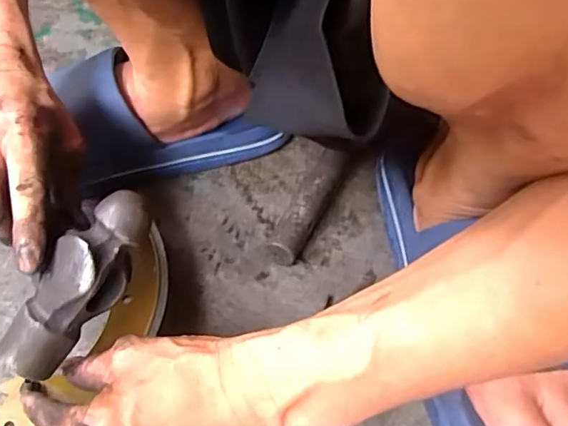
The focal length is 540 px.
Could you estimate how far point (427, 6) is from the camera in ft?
0.511

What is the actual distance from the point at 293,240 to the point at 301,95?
0.580 ft

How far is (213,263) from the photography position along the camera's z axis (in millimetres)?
416

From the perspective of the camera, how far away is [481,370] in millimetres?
256

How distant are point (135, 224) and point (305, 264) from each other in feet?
0.559

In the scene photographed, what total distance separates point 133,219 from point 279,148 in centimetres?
23.6

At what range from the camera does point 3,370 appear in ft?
1.109

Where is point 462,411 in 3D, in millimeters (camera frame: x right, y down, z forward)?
(96, 113, 334)

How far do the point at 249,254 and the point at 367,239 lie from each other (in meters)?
0.093

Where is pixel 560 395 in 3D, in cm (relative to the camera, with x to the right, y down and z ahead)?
(14.6, 10.2, 33.7)

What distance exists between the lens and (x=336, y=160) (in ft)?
1.526

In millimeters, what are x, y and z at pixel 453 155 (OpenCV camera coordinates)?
(91, -31, 339)

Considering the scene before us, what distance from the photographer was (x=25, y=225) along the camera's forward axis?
10.77 inches

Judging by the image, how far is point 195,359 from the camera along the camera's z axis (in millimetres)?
270

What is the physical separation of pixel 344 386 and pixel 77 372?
156 mm

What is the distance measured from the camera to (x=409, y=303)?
0.844ft

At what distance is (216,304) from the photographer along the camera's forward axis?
1.292ft

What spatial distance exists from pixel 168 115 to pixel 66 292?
190mm
